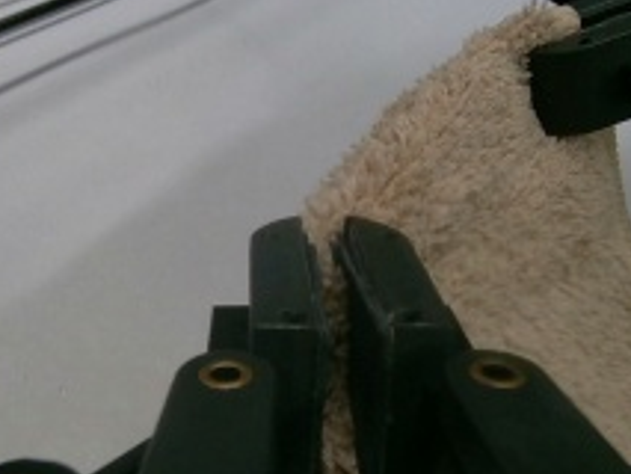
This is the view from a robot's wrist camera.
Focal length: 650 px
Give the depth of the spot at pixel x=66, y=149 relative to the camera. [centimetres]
About 20.5 centimetres.
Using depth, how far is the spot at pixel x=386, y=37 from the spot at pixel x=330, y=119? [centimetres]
About 7.2 centimetres.
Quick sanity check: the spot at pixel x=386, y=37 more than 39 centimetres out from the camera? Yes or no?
No.
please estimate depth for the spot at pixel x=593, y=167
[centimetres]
About 17.1 centimetres.
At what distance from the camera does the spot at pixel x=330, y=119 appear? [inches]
About 10.0 inches.
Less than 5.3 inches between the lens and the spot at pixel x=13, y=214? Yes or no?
No.
